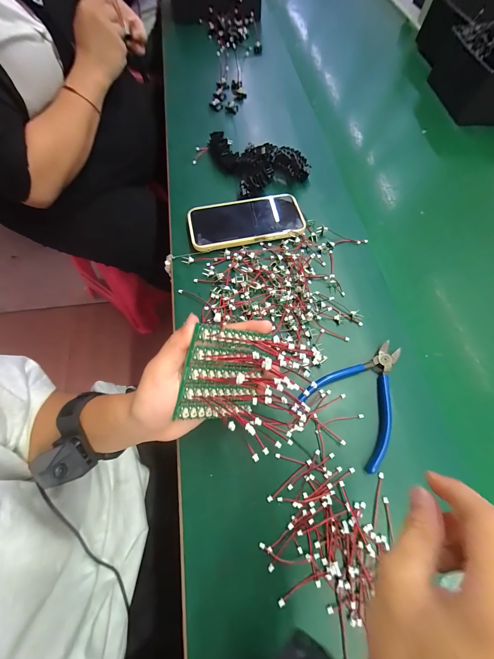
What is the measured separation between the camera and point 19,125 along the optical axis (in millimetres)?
412

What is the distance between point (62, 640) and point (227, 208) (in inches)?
20.62

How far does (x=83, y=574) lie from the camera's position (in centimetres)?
29.3

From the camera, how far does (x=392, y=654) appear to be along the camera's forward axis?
11.9cm

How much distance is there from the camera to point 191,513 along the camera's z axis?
0.259 metres

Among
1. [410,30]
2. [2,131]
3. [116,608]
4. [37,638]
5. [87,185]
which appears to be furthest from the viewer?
[410,30]

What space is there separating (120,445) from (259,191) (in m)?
0.400

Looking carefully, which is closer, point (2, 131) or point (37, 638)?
point (37, 638)

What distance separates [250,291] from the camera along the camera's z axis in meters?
0.359

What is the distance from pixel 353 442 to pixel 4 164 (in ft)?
2.318

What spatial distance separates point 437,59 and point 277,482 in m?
0.971

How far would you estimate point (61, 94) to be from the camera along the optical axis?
45.0 cm

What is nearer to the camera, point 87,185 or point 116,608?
point 116,608

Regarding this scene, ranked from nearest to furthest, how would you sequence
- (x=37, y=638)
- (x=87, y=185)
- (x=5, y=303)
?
(x=37, y=638) → (x=87, y=185) → (x=5, y=303)

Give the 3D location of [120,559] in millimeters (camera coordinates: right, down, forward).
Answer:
(-159, 289, 332)

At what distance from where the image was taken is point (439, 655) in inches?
4.29

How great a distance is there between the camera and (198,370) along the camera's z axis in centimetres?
22.6

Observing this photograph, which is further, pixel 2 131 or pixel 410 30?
pixel 410 30

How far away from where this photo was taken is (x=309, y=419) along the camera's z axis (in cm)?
29.2

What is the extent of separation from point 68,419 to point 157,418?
0.361 ft

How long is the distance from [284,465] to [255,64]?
3.046ft

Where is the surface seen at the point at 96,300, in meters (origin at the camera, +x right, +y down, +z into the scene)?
(-0.668, -0.130, 1.174)

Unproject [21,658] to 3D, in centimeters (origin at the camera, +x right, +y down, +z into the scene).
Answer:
(-19.1, 27.9, 22.4)
